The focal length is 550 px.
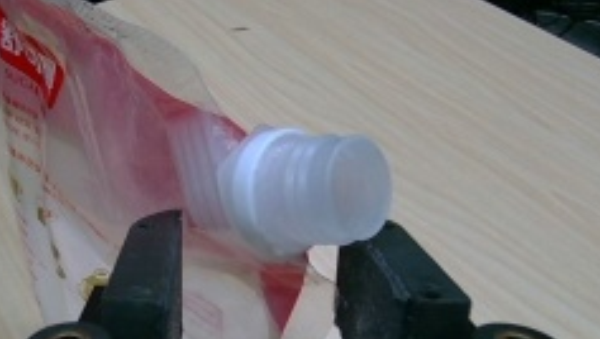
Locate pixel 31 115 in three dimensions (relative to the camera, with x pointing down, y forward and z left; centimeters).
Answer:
(-1.5, 14.4, 7.4)

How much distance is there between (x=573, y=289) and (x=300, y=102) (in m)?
0.212

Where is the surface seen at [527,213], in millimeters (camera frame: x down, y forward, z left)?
(29, 362, -138)

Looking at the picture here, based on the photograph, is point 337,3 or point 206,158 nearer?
point 206,158

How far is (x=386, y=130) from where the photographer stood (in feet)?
1.329

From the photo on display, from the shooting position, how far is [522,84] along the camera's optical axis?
1.512ft

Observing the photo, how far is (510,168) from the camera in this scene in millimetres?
390

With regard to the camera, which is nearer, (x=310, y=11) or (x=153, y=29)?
(x=153, y=29)

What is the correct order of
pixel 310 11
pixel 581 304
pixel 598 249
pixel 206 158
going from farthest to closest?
pixel 310 11
pixel 598 249
pixel 581 304
pixel 206 158

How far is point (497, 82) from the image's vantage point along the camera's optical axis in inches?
18.09

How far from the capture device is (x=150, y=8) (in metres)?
0.494

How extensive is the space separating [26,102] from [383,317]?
0.372 feet

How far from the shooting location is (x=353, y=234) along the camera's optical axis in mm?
84

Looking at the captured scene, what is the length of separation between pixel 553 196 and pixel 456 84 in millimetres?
119

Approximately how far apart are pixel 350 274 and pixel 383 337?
0.015 m

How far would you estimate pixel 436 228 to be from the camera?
0.345 m

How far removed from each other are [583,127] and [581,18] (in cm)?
151.6

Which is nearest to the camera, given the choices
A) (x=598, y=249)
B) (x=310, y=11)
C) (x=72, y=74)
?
(x=72, y=74)

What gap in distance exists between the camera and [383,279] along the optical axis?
8.1 centimetres

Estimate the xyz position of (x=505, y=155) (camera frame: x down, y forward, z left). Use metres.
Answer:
(-0.008, 0.399, -0.136)

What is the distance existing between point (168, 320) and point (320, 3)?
1.591ft

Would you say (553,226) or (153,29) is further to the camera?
(153,29)

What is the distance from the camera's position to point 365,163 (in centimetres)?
8.3
